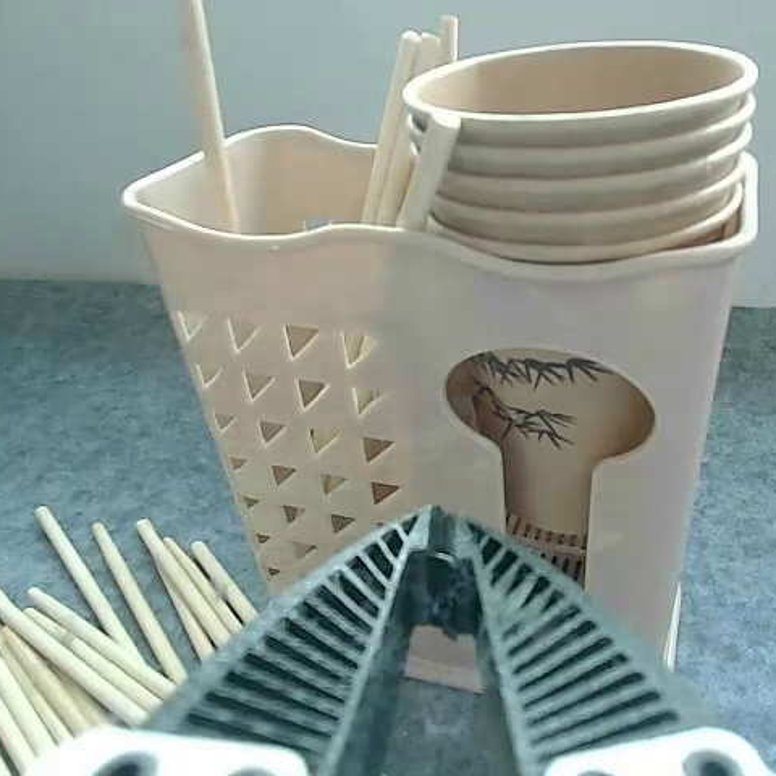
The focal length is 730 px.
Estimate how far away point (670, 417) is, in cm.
16.3
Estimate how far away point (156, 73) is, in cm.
43.9
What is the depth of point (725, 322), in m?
0.155
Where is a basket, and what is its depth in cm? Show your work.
Pixel: (330, 406)
Edge pixels: (187, 365), (709, 405)
Apparent size = √((709 - 187)² + (405 - 365)²) = 524 px
Physical size ≈ 13.5 cm
Distance = focal length × physical size / apparent size = 730 × 13.5 / 524 = 18.8 cm
